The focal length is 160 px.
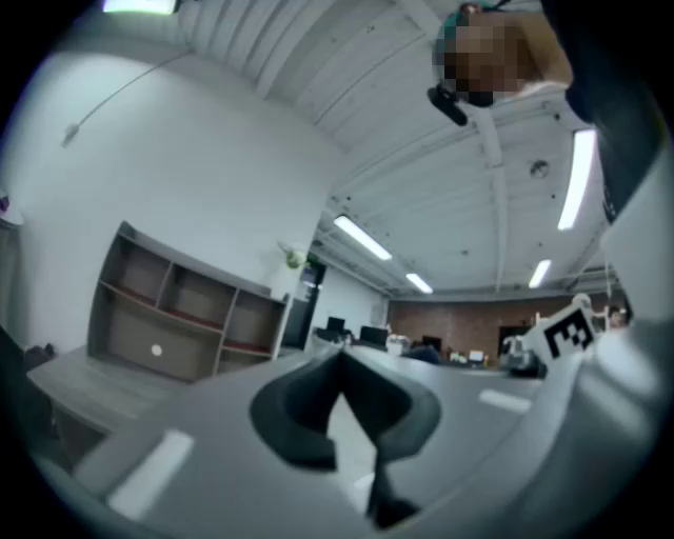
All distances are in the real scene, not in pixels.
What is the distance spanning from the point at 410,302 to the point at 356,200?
4183mm

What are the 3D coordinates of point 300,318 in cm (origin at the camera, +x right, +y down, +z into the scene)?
(-92.6, 121.4, 377.1)

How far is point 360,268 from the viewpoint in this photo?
441.5 cm

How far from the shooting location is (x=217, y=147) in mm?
673

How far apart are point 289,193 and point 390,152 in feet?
3.694

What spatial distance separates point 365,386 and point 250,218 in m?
0.964

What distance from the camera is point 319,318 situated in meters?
4.049

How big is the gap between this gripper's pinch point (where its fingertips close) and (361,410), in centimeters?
4.6

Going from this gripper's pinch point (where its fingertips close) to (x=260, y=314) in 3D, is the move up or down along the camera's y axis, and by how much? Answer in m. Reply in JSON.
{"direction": "down", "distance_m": 0.191}

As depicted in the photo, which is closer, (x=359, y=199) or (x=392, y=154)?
(x=392, y=154)

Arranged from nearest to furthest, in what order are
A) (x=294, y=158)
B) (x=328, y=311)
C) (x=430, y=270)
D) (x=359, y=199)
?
(x=294, y=158) < (x=359, y=199) < (x=430, y=270) < (x=328, y=311)

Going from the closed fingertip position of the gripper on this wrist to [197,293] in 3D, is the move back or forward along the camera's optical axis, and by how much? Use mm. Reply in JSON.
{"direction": "forward", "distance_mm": 497}

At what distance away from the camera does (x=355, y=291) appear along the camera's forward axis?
4.968 metres

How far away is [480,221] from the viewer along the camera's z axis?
1.736 m

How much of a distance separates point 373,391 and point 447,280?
4.663 meters

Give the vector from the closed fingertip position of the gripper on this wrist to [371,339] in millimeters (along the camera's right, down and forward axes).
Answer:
(574, 1184, 2523)

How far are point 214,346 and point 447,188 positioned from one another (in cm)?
244.7

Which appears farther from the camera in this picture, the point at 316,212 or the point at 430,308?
the point at 430,308

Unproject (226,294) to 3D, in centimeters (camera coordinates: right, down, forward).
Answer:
(-55.6, 12.4, 69.6)

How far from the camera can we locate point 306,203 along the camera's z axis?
1078 mm

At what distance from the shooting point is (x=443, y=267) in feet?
10.493

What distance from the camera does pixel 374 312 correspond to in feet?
16.787

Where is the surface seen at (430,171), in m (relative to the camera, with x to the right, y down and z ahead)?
(0.974, -1.045, 1.385)

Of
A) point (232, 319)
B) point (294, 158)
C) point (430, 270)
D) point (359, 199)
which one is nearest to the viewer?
point (232, 319)

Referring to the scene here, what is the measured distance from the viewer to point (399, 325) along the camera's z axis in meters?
4.964

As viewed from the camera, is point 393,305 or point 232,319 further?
point 393,305

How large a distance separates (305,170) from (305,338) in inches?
144.95
